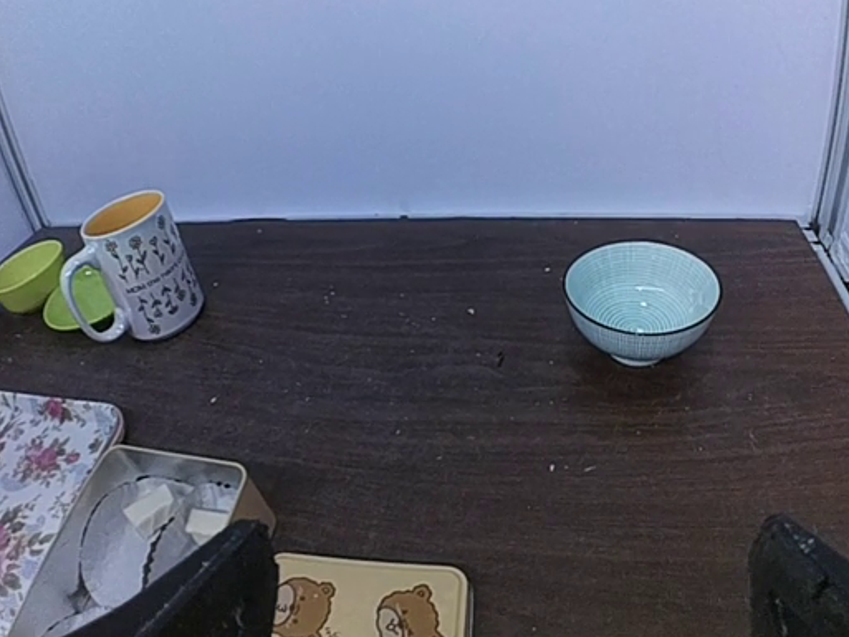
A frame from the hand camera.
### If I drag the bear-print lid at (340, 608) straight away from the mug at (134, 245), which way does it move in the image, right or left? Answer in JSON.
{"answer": "right"}

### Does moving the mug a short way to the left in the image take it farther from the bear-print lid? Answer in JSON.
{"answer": "yes"}

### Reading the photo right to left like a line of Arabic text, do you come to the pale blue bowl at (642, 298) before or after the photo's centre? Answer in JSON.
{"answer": "before"}

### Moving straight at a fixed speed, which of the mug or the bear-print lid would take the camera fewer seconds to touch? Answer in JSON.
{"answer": "the bear-print lid"}

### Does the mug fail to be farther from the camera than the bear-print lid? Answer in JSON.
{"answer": "no"}

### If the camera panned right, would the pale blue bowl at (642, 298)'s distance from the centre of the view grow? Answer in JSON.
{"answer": "no"}

